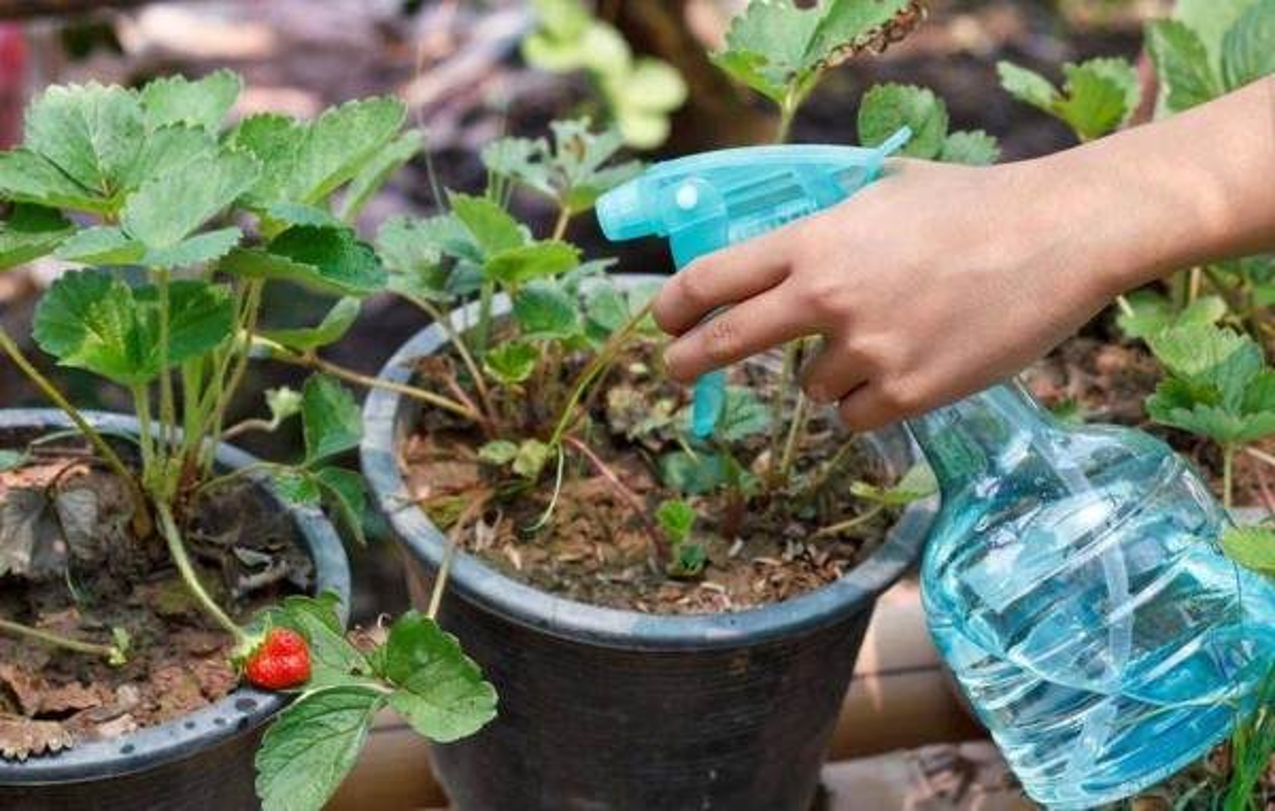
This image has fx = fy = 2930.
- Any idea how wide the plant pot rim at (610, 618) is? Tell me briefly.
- It's about 19.7 cm across.
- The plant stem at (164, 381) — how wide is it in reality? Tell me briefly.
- 0.4 cm wide.
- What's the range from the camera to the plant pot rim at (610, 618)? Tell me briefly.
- 109.8 cm, roughly.
